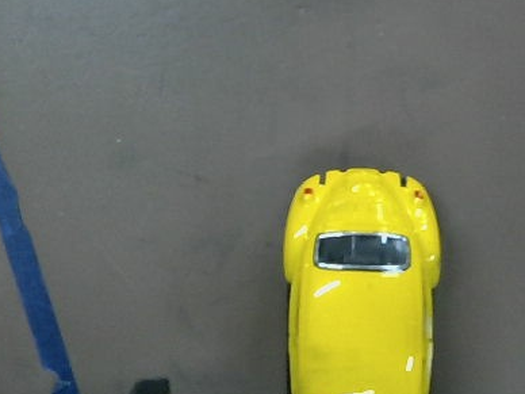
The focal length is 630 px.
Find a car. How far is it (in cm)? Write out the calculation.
Pixel: (361, 232)
Edges: (289, 328), (432, 330)
Span in the image = sqrt((432 - 289)**2 + (330 - 328)**2) = 143 px
Physical span ~ 4.0 cm
Distance from the camera = focal length * physical span / span in the image = 630 * 4.0 / 143 = 17.6 cm
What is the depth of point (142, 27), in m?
0.20
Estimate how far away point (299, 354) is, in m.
0.17
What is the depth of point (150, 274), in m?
0.21
